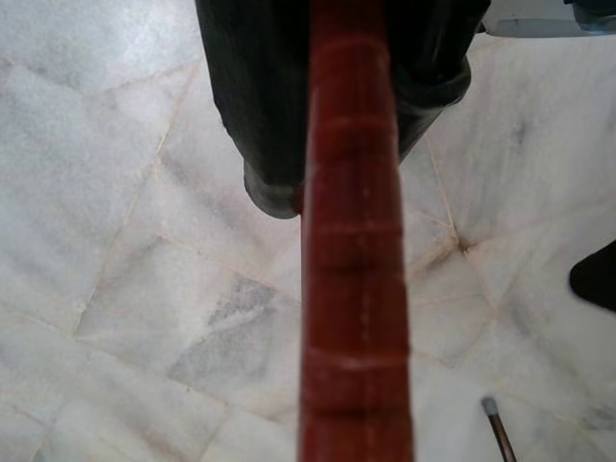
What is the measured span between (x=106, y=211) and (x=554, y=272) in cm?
78.7

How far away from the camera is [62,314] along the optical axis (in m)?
0.660

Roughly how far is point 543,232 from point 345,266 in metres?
0.739

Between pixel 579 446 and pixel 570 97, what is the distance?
70.2 cm

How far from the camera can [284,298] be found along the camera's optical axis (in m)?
0.674

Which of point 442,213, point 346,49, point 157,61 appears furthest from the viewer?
point 442,213

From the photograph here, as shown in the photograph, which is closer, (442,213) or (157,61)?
(157,61)

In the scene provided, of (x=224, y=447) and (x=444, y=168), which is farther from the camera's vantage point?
(x=224, y=447)

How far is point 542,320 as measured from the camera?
712 mm

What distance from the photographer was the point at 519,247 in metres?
0.673

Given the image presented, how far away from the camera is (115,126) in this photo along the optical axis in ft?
1.948

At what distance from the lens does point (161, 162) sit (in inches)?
24.12

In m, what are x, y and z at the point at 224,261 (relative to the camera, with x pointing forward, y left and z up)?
(0.654, 0.144, -0.042)

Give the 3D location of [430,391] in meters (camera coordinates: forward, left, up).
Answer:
(0.732, -0.233, -0.296)

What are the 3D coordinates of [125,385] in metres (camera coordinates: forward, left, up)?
(0.697, 0.336, -0.272)

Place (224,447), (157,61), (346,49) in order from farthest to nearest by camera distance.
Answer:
1. (224,447)
2. (157,61)
3. (346,49)

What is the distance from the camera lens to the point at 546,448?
790 millimetres

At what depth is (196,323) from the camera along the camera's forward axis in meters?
0.677

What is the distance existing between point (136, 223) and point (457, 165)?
54.2 centimetres

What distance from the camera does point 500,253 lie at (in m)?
0.673

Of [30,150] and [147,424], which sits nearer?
[30,150]

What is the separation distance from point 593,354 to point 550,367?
8.9 centimetres

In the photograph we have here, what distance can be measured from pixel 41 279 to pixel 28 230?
86 mm
